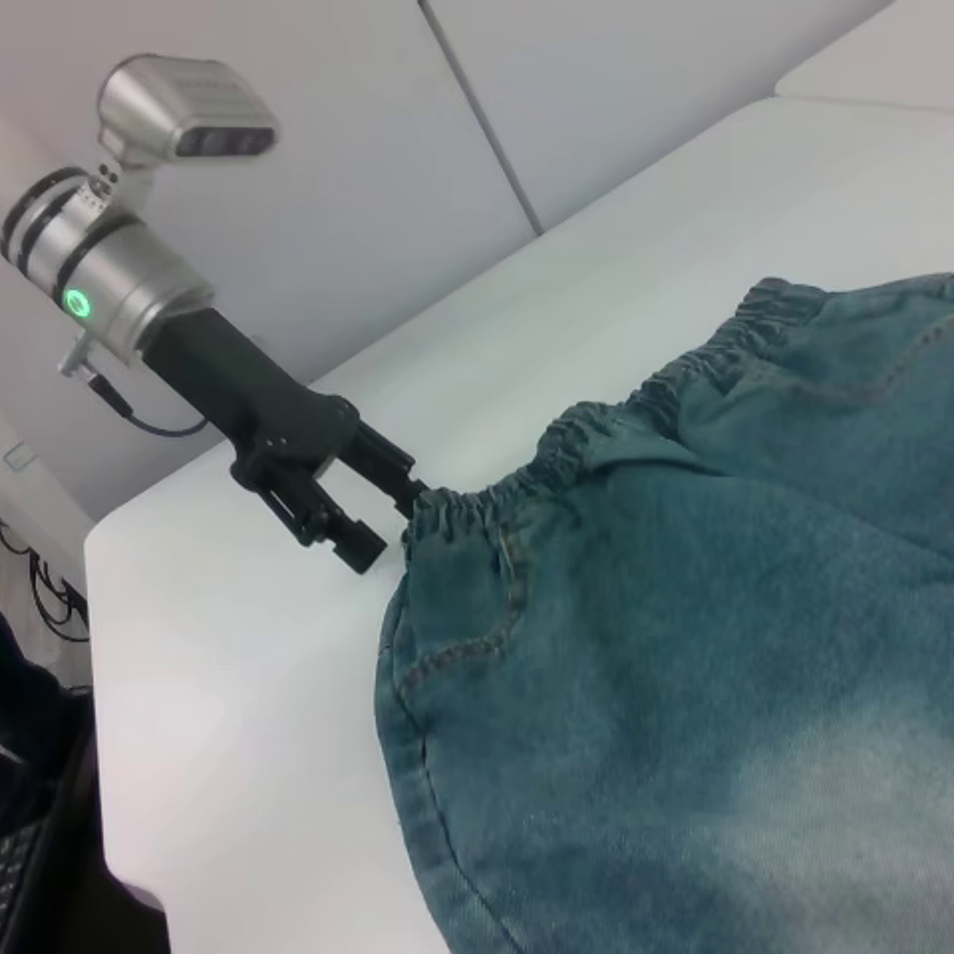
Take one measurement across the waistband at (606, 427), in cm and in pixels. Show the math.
Physical span ≈ 23.1 cm
Opposite edges: (438, 534), (825, 290)
Span in pixels = √((825 − 438)² + (534 − 290)²) = 457 px
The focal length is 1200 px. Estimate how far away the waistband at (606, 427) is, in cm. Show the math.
Depth = focal length × physical span / span in pixels = 1200 × 23.1 / 457 = 60.7 cm
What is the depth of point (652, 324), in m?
0.687
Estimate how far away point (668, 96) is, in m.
0.905
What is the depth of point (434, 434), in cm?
71.3
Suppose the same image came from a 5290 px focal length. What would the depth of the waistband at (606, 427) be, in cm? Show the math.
Depth = focal length × physical span / span in pixels = 5290 × 23.1 / 457 = 267.4 cm
